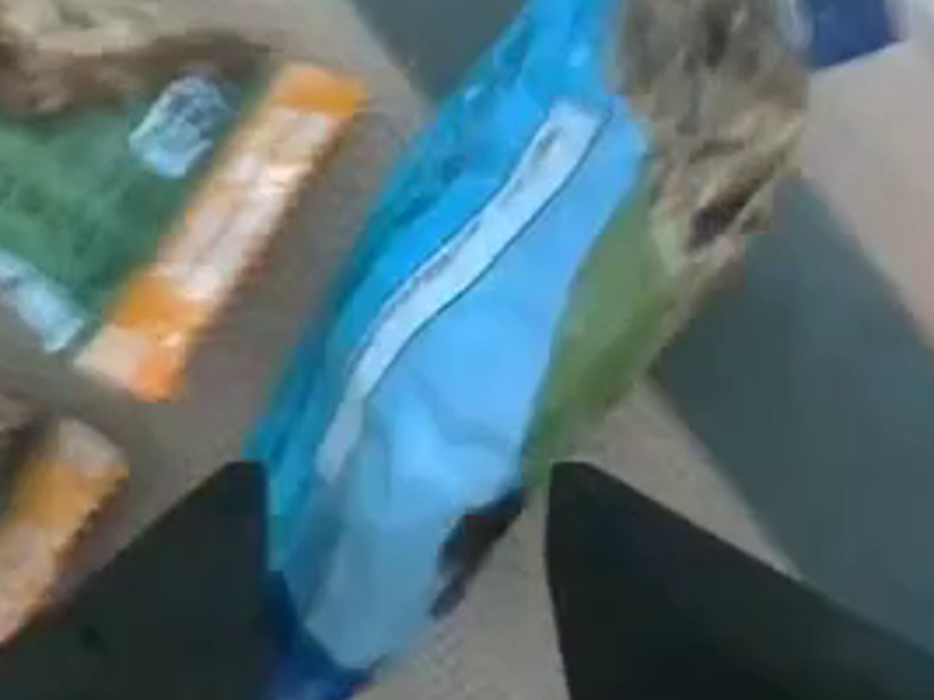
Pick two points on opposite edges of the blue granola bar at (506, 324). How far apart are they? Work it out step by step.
Physical size ≈ 2.7 cm
Edge pixels: (373, 219), (609, 405)
Size in pixels = sqrt((609 - 373)^2 + (405 - 219)^2) = 300 px
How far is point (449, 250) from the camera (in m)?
0.094
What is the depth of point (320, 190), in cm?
13.0
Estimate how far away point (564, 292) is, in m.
0.091
